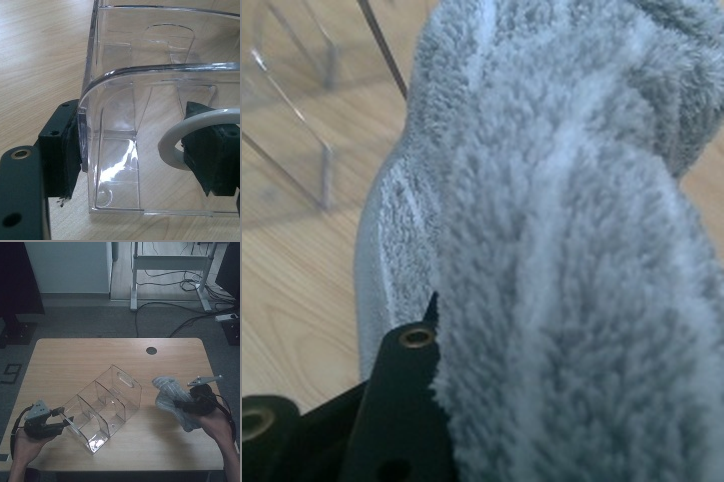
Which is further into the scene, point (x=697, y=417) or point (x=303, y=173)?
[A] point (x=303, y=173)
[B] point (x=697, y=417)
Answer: A
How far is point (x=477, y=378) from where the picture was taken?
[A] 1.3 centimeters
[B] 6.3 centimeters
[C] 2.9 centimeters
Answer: B
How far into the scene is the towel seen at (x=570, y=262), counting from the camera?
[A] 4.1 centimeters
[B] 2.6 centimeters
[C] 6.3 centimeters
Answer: C
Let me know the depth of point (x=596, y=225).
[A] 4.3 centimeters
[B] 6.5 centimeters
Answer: B
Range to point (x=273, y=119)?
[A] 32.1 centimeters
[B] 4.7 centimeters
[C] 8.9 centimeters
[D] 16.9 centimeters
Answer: A
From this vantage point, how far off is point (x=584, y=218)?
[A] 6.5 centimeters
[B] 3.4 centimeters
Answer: A
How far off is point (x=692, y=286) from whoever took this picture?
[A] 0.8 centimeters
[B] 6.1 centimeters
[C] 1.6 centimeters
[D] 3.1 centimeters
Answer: B
